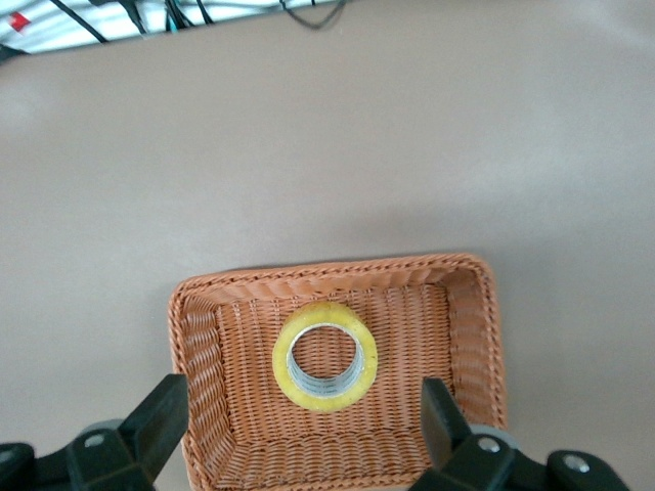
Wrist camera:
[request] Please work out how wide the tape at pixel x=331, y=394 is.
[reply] 11.1 cm.
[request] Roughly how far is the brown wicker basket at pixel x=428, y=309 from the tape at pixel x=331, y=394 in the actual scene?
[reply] 15.0 cm.
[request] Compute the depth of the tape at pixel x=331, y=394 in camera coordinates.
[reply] 42.9 cm.
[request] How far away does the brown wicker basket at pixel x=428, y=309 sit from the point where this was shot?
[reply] 47.2 cm.
